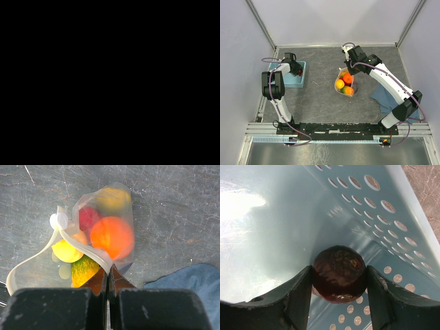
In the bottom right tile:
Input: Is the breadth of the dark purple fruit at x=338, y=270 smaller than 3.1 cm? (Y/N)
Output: N
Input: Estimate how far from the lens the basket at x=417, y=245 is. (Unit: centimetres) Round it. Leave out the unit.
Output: 9
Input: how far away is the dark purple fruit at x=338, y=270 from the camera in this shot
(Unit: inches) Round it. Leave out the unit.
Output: 5
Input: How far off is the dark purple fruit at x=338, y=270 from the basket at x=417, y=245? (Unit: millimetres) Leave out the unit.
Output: 60
